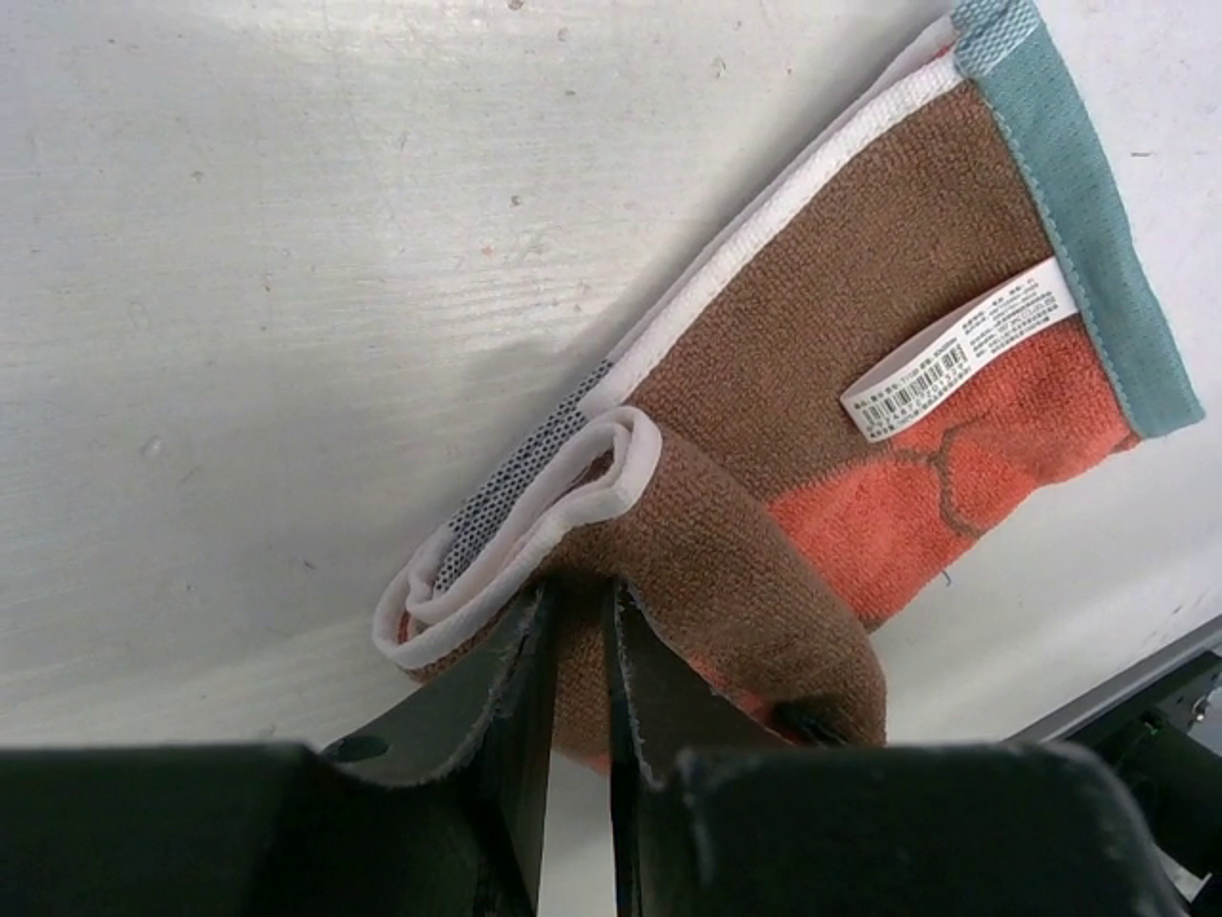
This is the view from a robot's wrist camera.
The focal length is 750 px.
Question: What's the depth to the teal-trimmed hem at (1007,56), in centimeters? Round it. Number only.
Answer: 15

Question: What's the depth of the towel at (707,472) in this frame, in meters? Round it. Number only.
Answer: 0.14

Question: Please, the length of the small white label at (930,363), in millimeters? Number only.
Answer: 61

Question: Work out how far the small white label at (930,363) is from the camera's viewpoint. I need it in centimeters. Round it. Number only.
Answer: 17

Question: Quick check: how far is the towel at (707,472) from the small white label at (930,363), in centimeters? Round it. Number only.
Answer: 6

